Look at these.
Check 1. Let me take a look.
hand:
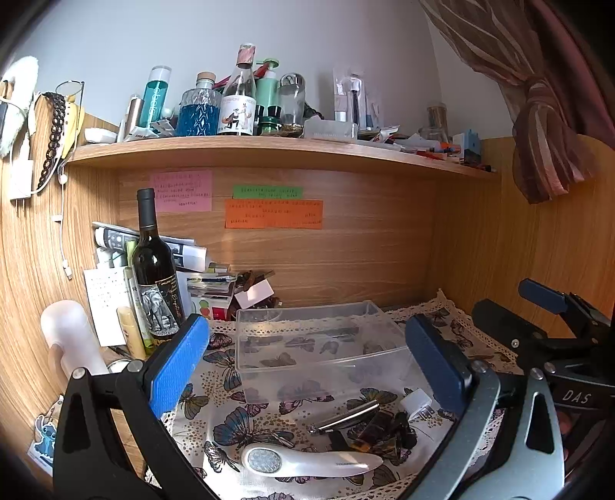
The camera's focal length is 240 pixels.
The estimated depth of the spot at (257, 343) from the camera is 40.3 centimetres.
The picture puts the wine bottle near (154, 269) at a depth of 27.7 centimetres.
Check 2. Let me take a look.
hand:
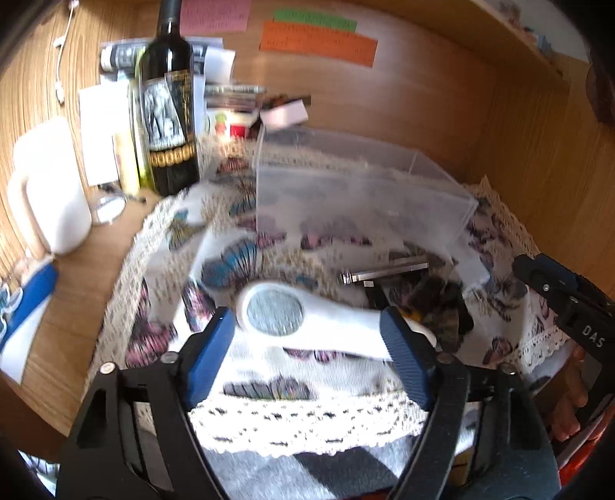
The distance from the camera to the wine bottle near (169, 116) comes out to 20.2 centimetres.
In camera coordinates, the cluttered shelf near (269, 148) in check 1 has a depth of 25.5 centimetres.
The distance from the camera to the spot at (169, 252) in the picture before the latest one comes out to 30.6 centimetres.
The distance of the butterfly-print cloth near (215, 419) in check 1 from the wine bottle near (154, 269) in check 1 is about 21.7 centimetres.
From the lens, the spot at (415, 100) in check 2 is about 37.3 centimetres away.
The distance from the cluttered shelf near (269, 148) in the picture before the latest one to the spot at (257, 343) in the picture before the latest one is 32.9 centimetres.
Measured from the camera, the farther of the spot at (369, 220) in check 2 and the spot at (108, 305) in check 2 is the spot at (369, 220) in check 2.
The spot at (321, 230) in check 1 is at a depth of 51.4 centimetres.
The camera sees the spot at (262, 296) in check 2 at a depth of 13.7 centimetres.
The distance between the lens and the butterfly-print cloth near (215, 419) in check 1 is 22.5 centimetres.
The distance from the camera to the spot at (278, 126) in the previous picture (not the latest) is 29.6 centimetres.
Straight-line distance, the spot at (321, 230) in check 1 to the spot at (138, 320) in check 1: 40.8 centimetres.
